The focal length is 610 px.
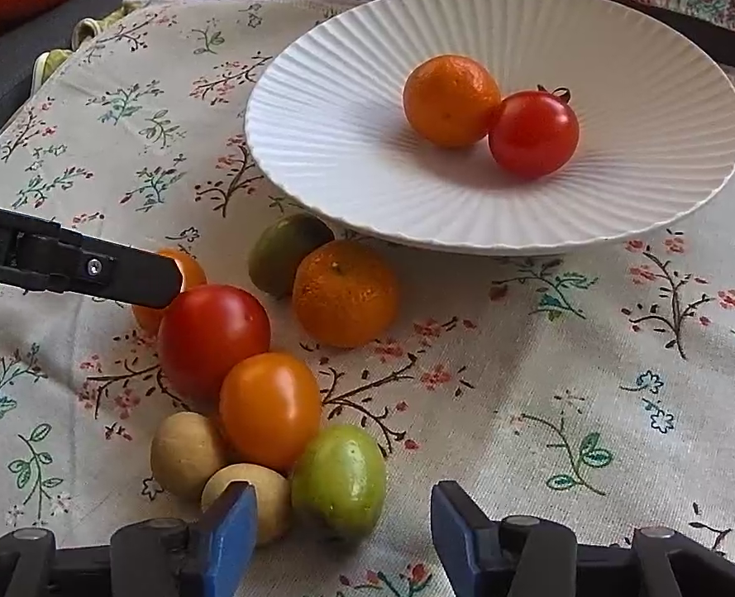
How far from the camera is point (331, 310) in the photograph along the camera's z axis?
7.96 inches

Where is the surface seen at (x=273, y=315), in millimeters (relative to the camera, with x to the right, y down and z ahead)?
(-36, 6, 235)

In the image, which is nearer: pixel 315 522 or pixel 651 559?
pixel 651 559

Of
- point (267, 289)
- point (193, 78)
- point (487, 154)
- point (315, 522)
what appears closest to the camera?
point (315, 522)

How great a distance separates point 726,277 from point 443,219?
0.117 meters

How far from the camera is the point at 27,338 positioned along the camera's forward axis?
0.825 feet

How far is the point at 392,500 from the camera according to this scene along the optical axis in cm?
17.6

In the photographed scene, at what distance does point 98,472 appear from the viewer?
0.660 ft

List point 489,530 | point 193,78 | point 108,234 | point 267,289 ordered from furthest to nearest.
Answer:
point 193,78 > point 108,234 > point 267,289 > point 489,530

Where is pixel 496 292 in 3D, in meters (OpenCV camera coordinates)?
(0.046, -0.003, 0.219)

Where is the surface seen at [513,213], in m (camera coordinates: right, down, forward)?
(0.053, -0.031, 0.219)

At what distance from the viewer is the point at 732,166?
0.191 m

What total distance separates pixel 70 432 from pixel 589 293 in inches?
8.00

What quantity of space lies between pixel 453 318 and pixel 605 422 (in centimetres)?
6.6

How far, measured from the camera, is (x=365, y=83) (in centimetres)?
29.2

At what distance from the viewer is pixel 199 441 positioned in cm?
18.1

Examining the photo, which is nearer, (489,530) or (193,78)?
(489,530)

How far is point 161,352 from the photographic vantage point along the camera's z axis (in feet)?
0.673

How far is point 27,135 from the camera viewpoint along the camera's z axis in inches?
14.63

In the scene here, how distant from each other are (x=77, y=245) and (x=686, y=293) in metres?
0.212

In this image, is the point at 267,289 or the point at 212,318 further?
the point at 267,289

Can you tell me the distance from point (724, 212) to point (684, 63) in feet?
0.244

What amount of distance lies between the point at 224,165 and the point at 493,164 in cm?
13.2
